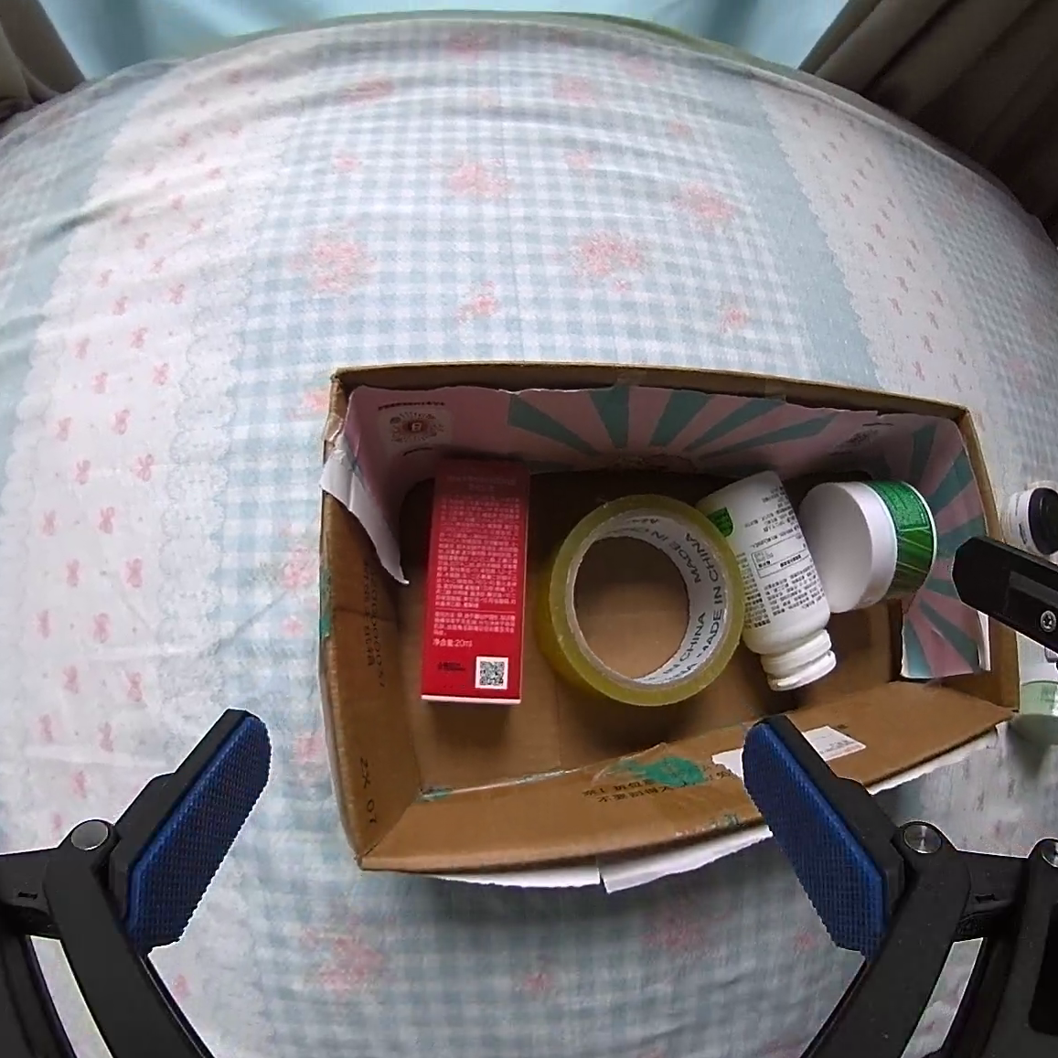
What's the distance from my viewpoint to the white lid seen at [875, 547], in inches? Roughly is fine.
About 9 in.
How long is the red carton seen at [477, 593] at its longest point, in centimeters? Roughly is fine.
I'd say 10 cm.
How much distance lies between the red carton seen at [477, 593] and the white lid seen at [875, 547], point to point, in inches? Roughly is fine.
approx 8 in
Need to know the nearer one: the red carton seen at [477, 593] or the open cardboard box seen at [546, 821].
the open cardboard box
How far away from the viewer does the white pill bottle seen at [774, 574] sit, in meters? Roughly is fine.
Its depth is about 0.25 m.
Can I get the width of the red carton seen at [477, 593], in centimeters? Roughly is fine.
Best guess: 4 cm.
